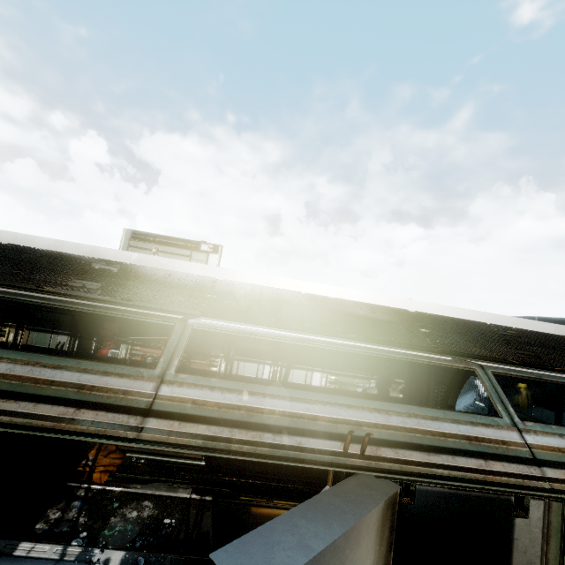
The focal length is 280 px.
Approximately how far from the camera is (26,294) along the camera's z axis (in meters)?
3.12

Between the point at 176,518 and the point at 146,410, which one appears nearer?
the point at 146,410

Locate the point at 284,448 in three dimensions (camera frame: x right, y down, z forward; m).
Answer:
(0.02, 1.39, 2.37)

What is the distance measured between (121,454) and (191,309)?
19.0 feet

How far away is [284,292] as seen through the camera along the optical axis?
5004 millimetres

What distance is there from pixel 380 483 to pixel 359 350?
1.39m

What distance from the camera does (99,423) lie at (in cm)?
227

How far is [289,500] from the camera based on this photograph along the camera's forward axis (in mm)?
6602

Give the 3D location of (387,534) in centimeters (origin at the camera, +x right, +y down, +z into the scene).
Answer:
(75, 181, 203)

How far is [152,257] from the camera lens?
5.14 m

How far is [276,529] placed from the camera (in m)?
1.56

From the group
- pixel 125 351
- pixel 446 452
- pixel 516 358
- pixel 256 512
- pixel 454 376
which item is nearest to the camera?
pixel 446 452

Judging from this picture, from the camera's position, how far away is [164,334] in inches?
373

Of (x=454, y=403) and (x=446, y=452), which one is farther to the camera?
(x=454, y=403)

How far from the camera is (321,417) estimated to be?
8.63 feet

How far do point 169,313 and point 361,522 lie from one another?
9.60 feet

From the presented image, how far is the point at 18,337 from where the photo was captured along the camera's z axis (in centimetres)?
967

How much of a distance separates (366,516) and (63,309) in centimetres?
1022

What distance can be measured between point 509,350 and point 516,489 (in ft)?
10.0

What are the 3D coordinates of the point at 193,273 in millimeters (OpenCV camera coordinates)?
(-1629, -170, 5188)

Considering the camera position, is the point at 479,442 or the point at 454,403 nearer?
the point at 479,442

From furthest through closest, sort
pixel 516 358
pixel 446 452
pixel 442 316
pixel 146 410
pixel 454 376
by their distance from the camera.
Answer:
pixel 454 376 → pixel 442 316 → pixel 516 358 → pixel 446 452 → pixel 146 410

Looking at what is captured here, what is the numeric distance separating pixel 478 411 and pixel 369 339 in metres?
18.6
